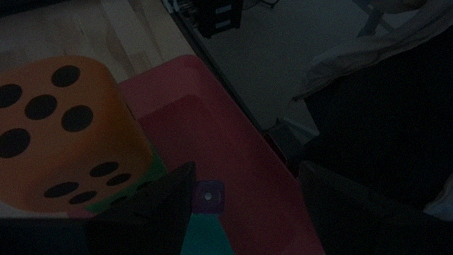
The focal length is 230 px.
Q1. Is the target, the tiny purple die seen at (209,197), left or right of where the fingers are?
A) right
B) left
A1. B

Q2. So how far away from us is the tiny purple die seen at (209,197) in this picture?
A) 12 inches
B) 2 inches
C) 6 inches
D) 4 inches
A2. D

